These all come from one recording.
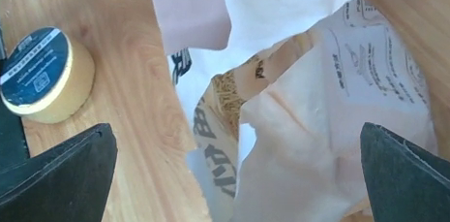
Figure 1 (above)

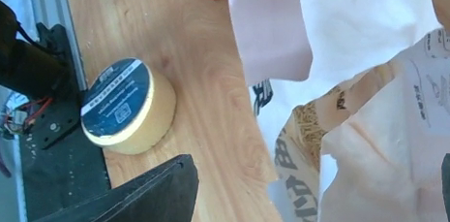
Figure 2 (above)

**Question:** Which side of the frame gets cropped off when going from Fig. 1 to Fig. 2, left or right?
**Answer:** right

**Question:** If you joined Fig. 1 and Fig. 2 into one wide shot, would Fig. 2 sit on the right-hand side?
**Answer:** no

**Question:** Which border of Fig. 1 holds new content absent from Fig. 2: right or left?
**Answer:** right

